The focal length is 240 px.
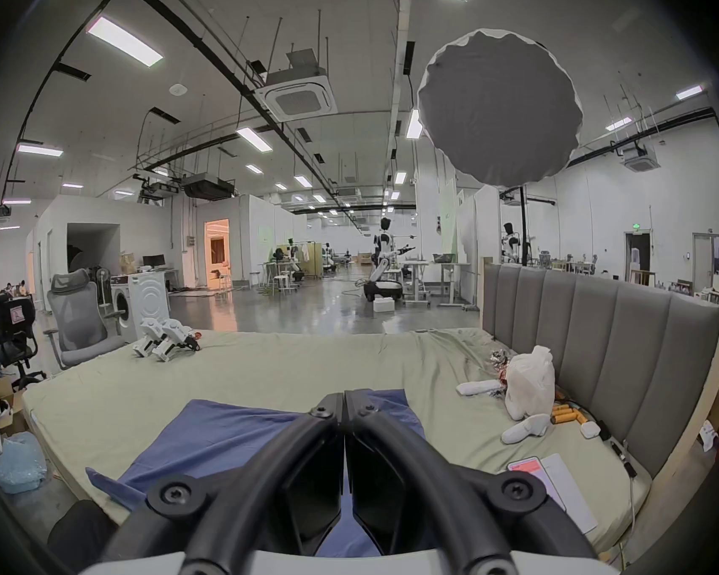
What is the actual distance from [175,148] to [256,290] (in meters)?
5.783

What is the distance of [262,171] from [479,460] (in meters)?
8.923

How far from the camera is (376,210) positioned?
7.558 m

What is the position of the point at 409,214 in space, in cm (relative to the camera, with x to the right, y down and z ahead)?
(160.6, -234.4, 741.1)

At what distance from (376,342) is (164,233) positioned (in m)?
8.522

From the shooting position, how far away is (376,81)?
14.334ft

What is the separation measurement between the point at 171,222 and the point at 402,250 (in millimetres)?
7492

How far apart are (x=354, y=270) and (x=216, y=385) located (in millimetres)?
6826

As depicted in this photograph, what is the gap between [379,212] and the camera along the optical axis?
297.53 inches

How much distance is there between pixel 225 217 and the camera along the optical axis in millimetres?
6821

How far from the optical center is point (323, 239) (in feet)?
25.474

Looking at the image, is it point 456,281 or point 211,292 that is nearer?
point 456,281

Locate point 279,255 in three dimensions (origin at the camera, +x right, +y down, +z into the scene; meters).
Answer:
(-2.262, -0.916, 6.522)

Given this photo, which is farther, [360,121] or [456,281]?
[360,121]

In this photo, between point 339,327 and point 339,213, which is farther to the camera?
point 339,213

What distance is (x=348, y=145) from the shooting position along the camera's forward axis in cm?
726.1

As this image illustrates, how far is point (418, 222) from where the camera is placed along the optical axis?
19.492ft

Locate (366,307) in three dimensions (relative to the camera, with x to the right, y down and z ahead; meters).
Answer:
(0.119, 0.343, 4.060)

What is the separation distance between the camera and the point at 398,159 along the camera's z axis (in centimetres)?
679.9

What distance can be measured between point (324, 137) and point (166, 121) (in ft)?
16.725

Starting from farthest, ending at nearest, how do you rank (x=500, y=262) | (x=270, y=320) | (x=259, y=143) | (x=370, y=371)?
(x=259, y=143) → (x=270, y=320) → (x=500, y=262) → (x=370, y=371)

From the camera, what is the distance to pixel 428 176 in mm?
5815

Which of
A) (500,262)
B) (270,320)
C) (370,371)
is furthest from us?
(270,320)
